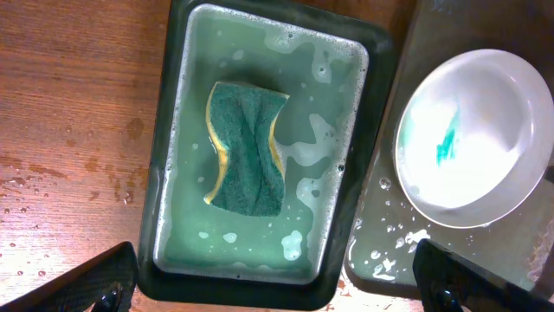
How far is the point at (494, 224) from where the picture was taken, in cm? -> 34.0
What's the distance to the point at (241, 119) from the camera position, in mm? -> 240
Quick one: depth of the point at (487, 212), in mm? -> 328
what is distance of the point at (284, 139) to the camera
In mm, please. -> 274
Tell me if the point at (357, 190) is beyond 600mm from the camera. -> no
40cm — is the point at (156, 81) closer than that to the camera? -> yes
